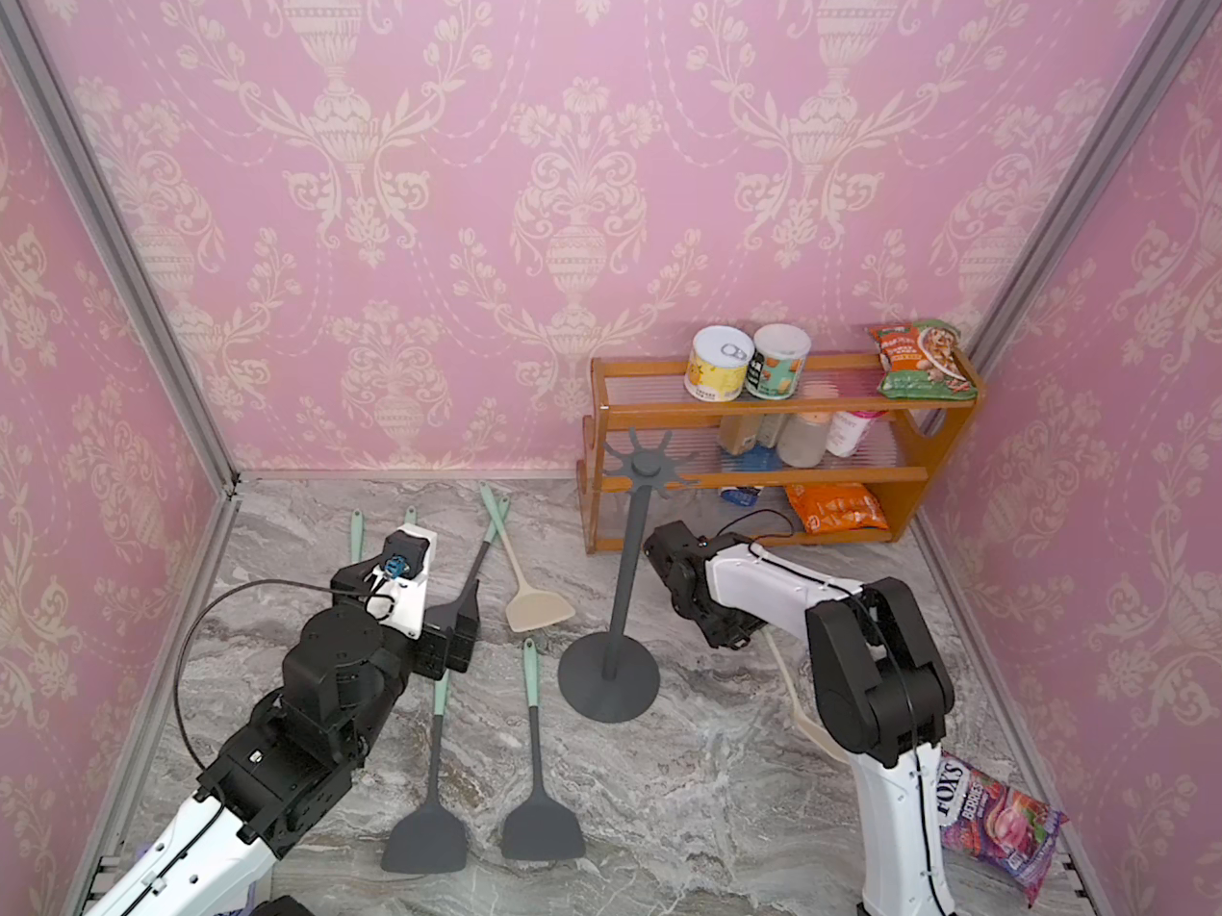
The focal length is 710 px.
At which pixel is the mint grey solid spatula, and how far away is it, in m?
(546, 827), 0.835 m
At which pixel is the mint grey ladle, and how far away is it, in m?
(430, 838), 0.855 m
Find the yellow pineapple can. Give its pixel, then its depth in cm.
(716, 371), 87.4 cm
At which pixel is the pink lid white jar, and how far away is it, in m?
(803, 438), 1.007 m
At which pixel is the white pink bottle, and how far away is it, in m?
(849, 426), 0.985 m
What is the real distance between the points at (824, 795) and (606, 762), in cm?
27.0
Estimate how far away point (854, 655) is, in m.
0.580
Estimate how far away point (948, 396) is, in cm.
90.2
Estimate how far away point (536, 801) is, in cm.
88.0
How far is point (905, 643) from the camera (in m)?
0.591
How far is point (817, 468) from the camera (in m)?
1.026
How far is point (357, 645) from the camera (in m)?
0.505
